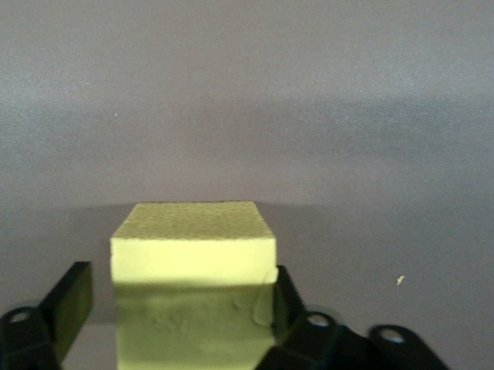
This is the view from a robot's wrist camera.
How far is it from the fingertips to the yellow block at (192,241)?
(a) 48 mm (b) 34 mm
(a) 48 mm

